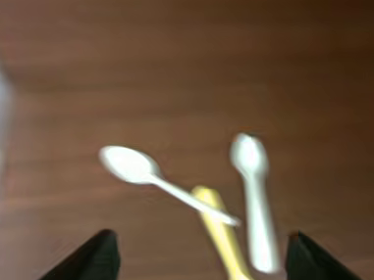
Operator: Give the straight-line distance between the white spoon at (x=160, y=178) and the tool tip. Roughly is fine. Spell it out.
Robot: Two hundred ninety millimetres.
Operator: If I want the fingers aimed exactly at the cream spoon at (x=227, y=247), how do I shift them without going forward? Roughly is fine. Spell it out.
Robot: Right by twenty-seven millimetres; down by one hundred ninety-four millimetres.
Operator: If the gripper moves 450 millimetres in the direction it points, is it still short of the cream spoon at (x=227, y=247), or not?
Robot: No.
